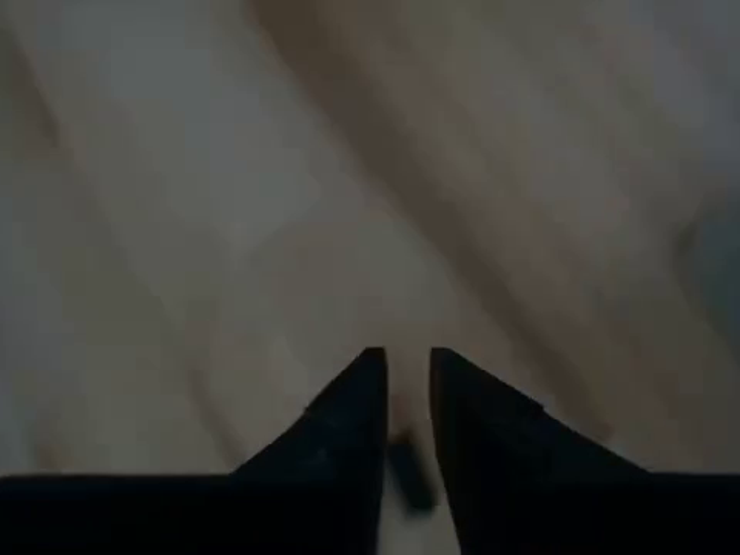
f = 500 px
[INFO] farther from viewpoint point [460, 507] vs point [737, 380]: Point [737, 380]
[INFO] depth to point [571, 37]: 8.4 inches
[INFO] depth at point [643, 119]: 8.1 inches
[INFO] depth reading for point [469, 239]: 8.4 inches
